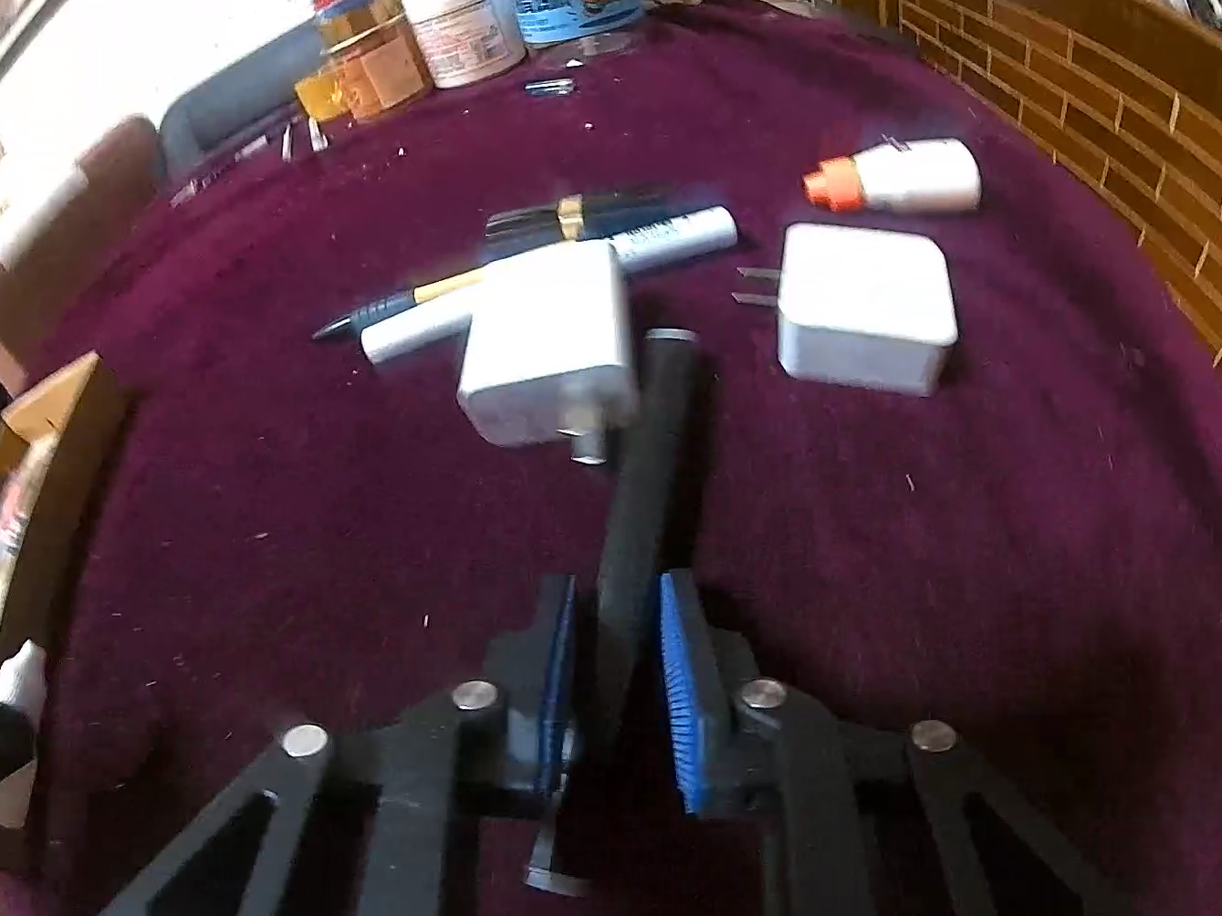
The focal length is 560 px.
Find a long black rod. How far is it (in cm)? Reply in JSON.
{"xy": [653, 428], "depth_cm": 14.5}
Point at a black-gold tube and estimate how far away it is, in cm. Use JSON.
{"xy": [590, 209], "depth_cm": 19.9}
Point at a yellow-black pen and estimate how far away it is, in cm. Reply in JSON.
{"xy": [398, 305], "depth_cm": 20.5}
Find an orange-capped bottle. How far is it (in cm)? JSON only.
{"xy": [909, 177], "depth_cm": 17.2}
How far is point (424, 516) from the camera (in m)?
0.156
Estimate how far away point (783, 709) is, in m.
0.073
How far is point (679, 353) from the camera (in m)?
0.156
